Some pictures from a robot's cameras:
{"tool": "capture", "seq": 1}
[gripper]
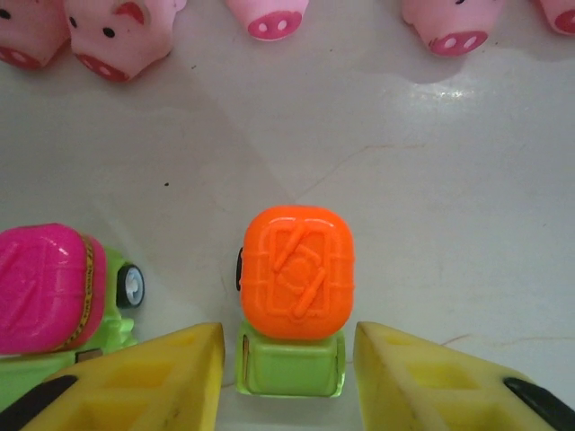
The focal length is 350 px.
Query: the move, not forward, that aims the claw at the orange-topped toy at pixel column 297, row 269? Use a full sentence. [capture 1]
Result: The alignment correction needed for the orange-topped toy at pixel column 297, row 269 in the gripper's own frame is 0.1 cm to the right and 2.9 cm up.
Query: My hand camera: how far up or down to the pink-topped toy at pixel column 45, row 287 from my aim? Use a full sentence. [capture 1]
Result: To bring the jaws onto the pink-topped toy at pixel column 45, row 287 vertically in the wrist view, the gripper should travel 2.4 cm up.
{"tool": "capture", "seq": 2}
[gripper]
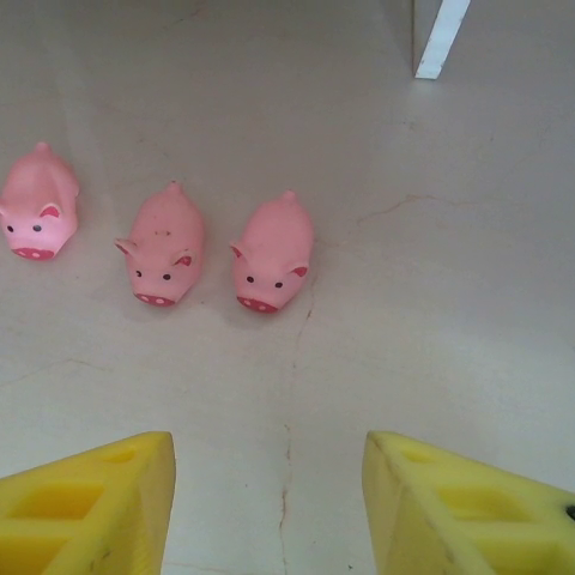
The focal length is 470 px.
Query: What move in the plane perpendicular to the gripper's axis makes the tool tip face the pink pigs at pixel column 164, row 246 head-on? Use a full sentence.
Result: Getting the TCP in line with the pink pigs at pixel column 164, row 246 takes 4.2 cm to the left and 0.3 cm up.
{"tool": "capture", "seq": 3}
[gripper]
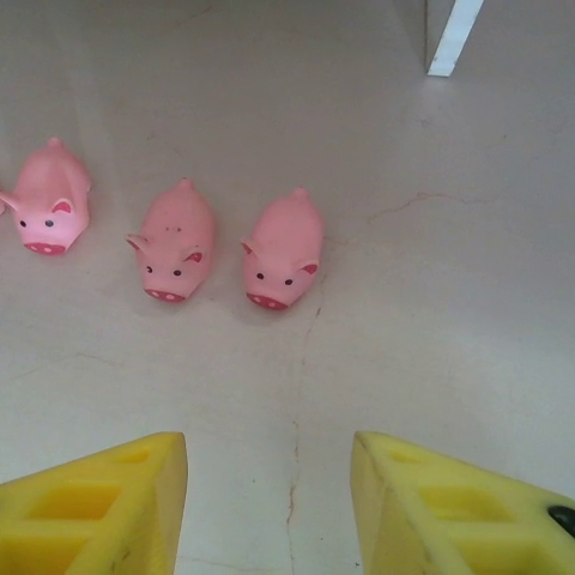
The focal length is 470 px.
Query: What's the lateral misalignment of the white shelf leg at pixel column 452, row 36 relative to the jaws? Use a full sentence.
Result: The TCP must translate sideways to align with the white shelf leg at pixel column 452, row 36, by 8.5 cm to the right.
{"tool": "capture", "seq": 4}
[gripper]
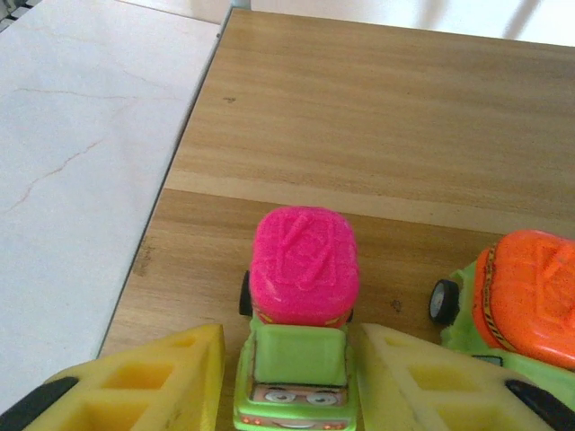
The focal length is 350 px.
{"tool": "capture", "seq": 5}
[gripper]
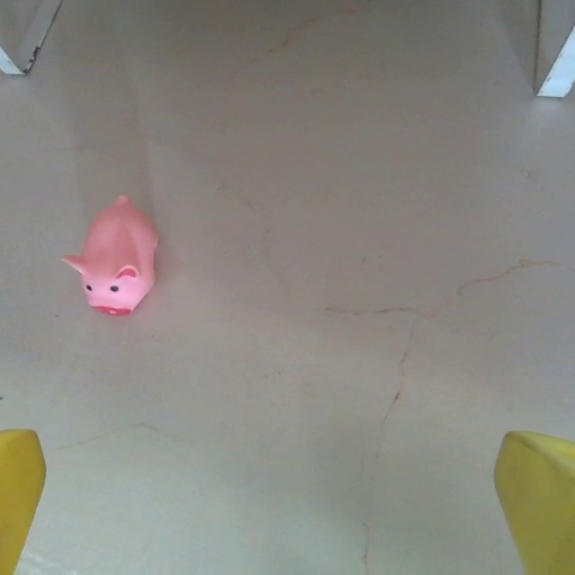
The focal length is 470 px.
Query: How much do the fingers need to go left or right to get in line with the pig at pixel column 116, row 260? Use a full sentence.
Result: In the left-right direction, the pig at pixel column 116, row 260 is displaced from the claw by 6.2 cm to the left.
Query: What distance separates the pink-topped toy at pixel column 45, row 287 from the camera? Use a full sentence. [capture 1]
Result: The pink-topped toy at pixel column 45, row 287 sits 7.7 cm from the camera.
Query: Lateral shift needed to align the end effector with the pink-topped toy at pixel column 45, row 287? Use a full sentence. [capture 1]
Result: The lateral offset of the pink-topped toy at pixel column 45, row 287 from the gripper fingertips is 5.4 cm to the left.
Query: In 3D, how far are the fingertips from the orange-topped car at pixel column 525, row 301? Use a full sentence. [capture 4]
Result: The Euclidean distance from the gripper fingertips to the orange-topped car at pixel column 525, row 301 is 5.6 cm.
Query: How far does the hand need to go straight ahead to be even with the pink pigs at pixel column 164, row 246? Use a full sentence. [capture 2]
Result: Looking down the gripper's axis, the fingertips are behind the pink pigs at pixel column 164, row 246 by 10.5 cm.
